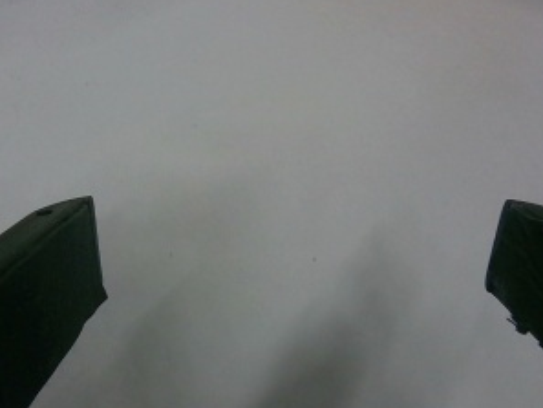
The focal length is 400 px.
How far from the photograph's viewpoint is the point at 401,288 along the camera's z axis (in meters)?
0.139

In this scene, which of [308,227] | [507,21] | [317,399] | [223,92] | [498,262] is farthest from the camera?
[507,21]

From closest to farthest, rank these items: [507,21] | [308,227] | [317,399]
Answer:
[317,399], [308,227], [507,21]

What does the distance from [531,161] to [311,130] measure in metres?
0.104

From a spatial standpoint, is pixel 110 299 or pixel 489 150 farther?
pixel 489 150

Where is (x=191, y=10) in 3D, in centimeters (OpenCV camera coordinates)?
(-4.0, -9.6, 19.3)

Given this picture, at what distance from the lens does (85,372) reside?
0.106 meters

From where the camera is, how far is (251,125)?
0.163m

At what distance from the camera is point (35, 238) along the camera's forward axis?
68 mm

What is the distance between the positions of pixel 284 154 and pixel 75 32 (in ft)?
0.355

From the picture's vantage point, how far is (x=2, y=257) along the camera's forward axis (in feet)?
0.204

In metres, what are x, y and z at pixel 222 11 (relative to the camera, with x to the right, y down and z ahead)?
(-0.025, -0.097, 0.198)

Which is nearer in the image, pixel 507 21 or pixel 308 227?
pixel 308 227

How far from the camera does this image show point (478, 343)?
0.439 feet

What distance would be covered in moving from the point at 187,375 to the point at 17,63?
13.9 centimetres

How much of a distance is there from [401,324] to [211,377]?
6.3cm

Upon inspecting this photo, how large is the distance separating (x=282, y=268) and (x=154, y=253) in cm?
4.2

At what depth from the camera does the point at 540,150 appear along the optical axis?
190mm

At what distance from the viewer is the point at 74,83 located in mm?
155

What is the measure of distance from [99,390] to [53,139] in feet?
0.288

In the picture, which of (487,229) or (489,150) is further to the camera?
(489,150)

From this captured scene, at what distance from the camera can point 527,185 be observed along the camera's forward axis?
17.6 centimetres

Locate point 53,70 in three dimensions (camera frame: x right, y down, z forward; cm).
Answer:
(-8.9, -5.4, 15.7)
